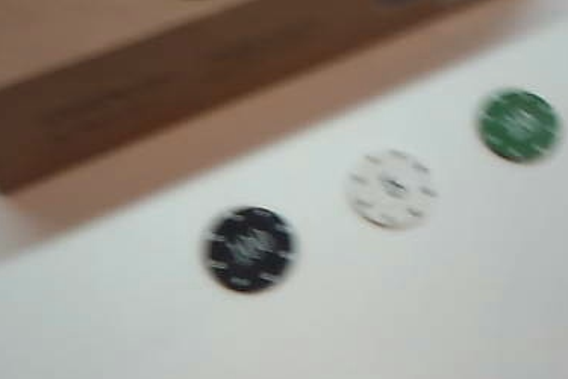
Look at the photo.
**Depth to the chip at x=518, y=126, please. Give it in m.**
Roughly 0.327 meters.

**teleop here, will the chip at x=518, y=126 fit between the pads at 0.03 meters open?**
No

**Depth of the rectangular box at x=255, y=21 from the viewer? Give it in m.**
I'd estimate 0.276 meters.

